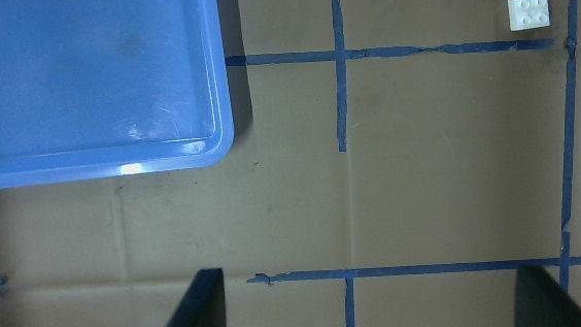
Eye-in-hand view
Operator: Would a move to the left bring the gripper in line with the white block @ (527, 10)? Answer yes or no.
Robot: no
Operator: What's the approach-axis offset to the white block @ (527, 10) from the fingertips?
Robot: 0.315 meters
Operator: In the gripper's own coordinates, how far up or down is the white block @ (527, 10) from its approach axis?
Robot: up by 0.120 meters
